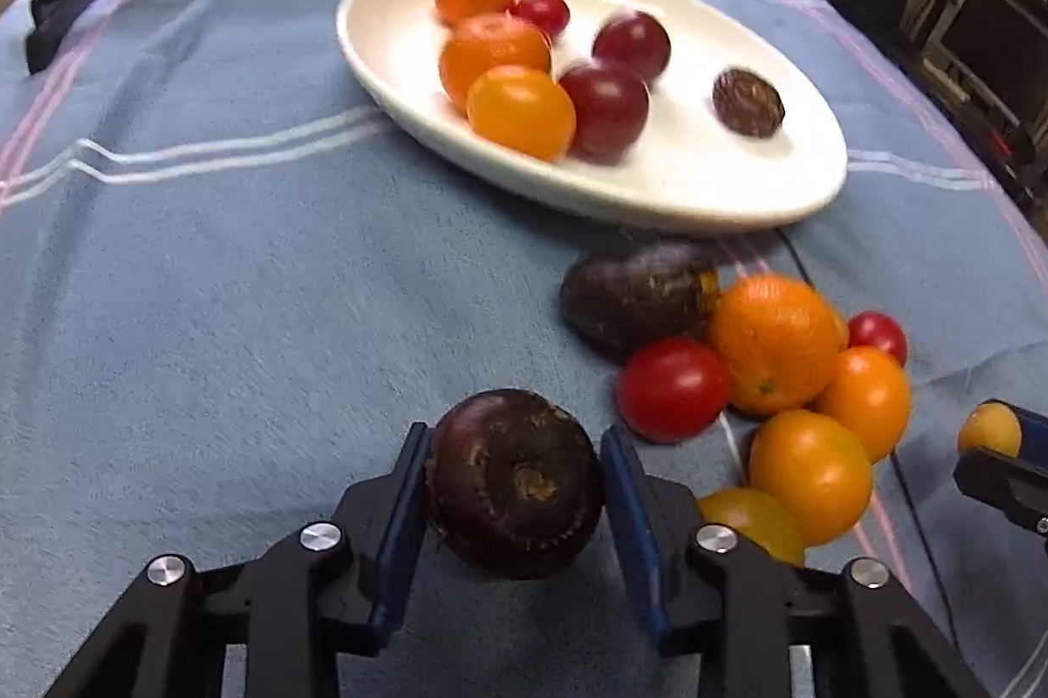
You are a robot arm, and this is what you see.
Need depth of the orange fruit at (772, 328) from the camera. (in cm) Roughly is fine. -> Looks like 13 cm.
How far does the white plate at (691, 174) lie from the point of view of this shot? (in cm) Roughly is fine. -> The depth is 21 cm.
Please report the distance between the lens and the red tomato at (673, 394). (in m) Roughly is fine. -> About 0.13 m.
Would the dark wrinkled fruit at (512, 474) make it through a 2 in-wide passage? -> yes
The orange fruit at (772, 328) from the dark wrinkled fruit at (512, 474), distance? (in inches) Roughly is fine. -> About 3 in.
